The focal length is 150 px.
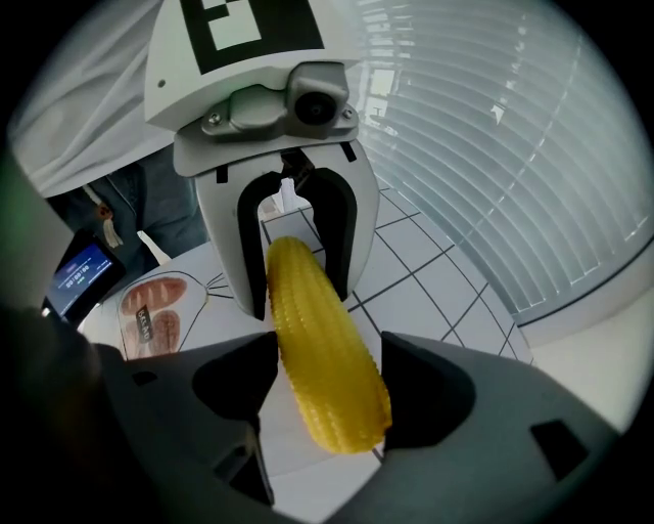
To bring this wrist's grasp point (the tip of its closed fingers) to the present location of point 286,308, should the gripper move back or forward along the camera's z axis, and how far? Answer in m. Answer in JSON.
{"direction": "back", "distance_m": 0.024}

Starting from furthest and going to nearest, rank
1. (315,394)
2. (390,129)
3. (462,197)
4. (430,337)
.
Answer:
(390,129) > (462,197) > (430,337) > (315,394)

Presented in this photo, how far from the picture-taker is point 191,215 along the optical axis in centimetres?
20.4

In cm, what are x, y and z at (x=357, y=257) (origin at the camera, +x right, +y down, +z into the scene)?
(2.3, -0.2, 11.5)

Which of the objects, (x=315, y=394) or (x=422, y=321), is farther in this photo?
(x=422, y=321)

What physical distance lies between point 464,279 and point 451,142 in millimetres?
183

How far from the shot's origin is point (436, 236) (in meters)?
0.17

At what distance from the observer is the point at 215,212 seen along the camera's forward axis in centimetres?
8.0

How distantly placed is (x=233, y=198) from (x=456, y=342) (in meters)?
0.21

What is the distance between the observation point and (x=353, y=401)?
4.4 centimetres

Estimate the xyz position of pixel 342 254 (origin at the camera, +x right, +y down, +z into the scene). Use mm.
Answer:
(12, -4, 112)

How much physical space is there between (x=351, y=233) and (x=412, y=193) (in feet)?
0.70

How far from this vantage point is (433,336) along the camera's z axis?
110 millimetres

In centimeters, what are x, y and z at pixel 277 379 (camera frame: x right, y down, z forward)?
(-3.6, 8.7, 9.3)

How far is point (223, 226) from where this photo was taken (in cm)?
8.5

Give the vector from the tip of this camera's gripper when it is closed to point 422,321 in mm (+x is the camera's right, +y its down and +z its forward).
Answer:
(91, 2, 11)

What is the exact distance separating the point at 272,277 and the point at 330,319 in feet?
0.15

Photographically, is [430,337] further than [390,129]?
No

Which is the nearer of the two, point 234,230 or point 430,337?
point 234,230

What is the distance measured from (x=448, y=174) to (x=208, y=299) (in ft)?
1.09

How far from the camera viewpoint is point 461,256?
0.16 meters

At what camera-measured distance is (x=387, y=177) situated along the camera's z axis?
278 millimetres

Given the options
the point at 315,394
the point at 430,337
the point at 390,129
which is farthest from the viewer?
the point at 390,129

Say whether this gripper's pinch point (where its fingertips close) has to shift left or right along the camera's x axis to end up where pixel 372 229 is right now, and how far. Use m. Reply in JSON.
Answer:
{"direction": "right", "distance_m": 0.042}

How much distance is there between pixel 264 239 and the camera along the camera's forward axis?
16.2cm

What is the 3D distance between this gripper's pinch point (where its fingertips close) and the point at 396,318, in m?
0.07
